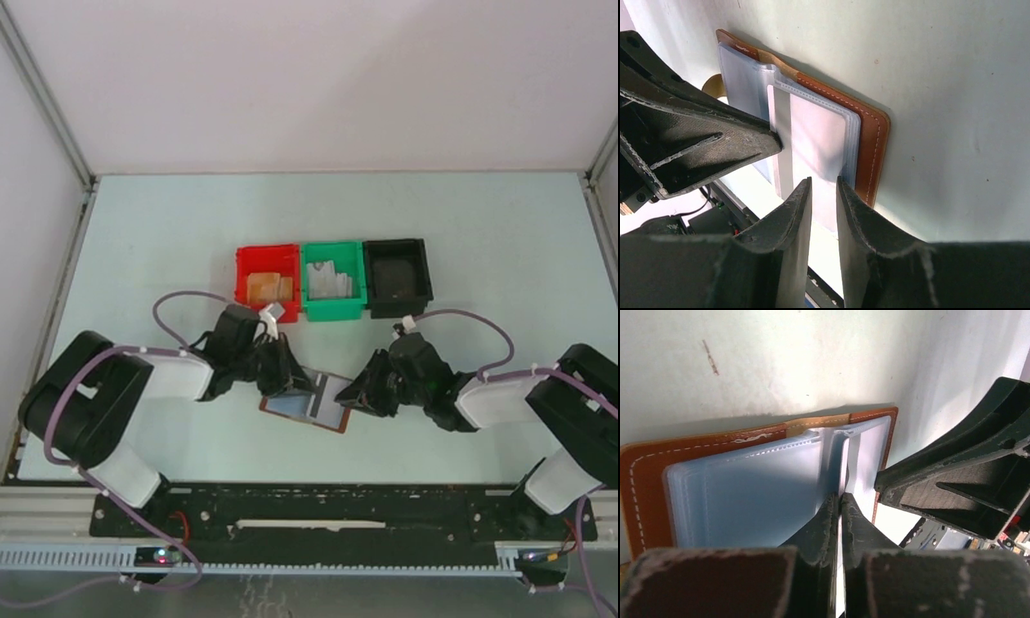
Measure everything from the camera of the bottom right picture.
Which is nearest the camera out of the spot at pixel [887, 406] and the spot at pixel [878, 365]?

spot at pixel [878, 365]

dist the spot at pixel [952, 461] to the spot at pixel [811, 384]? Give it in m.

0.099

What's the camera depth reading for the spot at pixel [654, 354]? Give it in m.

0.077

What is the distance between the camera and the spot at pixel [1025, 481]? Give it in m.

0.159

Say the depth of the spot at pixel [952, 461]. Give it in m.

0.164

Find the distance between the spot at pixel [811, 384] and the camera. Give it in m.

0.124

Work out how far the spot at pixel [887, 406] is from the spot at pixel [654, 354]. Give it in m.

0.136

